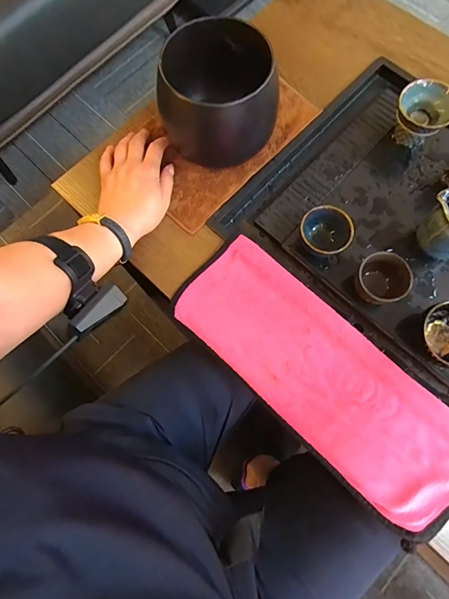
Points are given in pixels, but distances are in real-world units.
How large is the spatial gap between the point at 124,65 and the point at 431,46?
1.05 metres

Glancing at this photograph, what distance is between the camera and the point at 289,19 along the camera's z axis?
0.55 m

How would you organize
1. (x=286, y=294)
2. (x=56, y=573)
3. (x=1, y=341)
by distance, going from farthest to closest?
(x=286, y=294), (x=1, y=341), (x=56, y=573)

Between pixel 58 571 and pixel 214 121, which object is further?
pixel 214 121

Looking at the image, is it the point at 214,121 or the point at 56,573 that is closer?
the point at 56,573

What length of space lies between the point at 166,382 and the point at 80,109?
1.17 meters

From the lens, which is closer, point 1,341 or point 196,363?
point 1,341

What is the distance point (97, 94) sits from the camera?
1207mm

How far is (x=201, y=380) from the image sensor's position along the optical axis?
1.492 feet

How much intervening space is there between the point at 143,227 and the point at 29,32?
0.81 meters

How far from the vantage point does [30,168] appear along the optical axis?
1.09 meters

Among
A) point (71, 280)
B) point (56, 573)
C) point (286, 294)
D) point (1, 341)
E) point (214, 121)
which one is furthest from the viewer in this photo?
point (286, 294)

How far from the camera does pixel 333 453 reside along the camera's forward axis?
14.84 inches

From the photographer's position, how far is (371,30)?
0.55m

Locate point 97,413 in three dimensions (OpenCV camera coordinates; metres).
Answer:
(-0.160, 0.144, 0.429)

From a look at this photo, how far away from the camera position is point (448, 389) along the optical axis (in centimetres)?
41.4

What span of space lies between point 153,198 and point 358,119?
1.093ft

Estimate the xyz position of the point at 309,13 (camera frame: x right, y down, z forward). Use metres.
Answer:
(0.140, -0.470, 0.558)

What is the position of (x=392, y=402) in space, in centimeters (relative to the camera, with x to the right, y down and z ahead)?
(19.3, 11.7, 38.7)

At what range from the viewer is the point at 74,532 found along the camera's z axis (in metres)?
0.19

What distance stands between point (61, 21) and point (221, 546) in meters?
1.20

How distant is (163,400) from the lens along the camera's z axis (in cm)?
44.7

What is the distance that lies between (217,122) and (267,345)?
0.859ft
